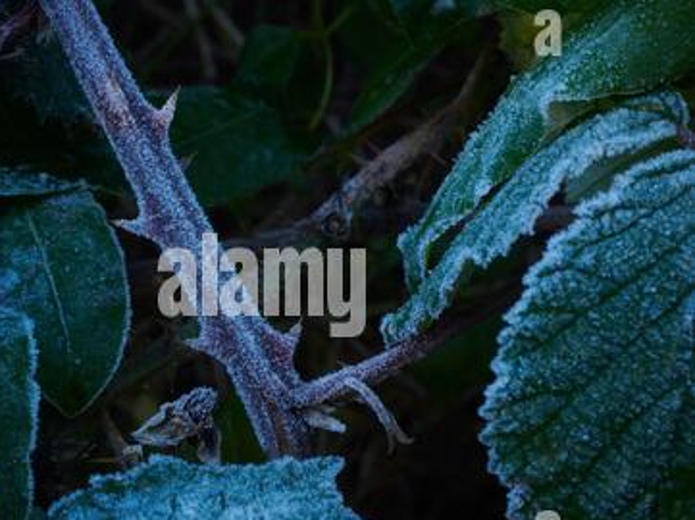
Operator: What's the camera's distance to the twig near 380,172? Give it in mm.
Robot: Close to 335 mm.
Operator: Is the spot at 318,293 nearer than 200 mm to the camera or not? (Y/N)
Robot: N
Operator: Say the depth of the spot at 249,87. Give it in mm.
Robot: Roughly 358 mm from the viewpoint.
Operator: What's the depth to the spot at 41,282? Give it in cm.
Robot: Roughly 30.0 cm.
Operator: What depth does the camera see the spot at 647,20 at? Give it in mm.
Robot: I'd estimate 266 mm.
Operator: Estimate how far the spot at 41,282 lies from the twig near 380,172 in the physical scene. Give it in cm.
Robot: My estimate is 6.7 cm.
